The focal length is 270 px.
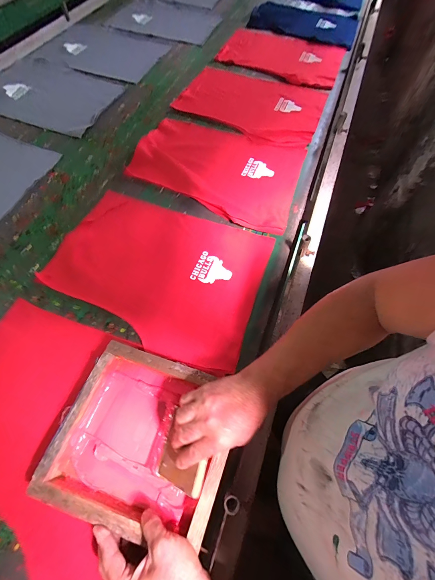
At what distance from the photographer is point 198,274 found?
607 mm

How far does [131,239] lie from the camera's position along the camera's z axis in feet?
2.03

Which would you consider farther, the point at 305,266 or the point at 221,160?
the point at 221,160

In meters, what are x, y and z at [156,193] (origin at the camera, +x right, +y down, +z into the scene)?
(-0.164, -0.259, 0.717)

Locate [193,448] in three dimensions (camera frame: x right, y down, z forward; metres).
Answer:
(-0.034, 0.219, 0.369)

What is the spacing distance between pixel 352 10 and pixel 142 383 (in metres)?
1.88

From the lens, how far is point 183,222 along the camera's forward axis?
2.214ft

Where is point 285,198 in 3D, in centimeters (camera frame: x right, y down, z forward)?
(18.8, -25.2, 73.5)

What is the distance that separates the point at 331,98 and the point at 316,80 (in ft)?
0.29

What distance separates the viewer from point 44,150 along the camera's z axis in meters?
0.78

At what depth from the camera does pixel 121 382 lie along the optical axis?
0.50 meters

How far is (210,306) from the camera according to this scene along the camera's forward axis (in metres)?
0.57

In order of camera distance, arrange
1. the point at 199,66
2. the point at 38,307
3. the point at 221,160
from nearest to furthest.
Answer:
the point at 38,307, the point at 221,160, the point at 199,66

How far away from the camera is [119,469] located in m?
0.43

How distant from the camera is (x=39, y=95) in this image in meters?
0.93

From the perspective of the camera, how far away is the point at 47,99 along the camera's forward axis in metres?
0.92

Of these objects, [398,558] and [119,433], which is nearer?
[398,558]

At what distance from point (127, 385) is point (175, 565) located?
0.853ft

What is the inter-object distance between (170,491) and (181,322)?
0.28 metres

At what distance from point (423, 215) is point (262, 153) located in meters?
0.77

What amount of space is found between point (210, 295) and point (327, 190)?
0.47m

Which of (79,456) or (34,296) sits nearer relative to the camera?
(79,456)

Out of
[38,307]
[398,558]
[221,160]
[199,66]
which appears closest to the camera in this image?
[398,558]
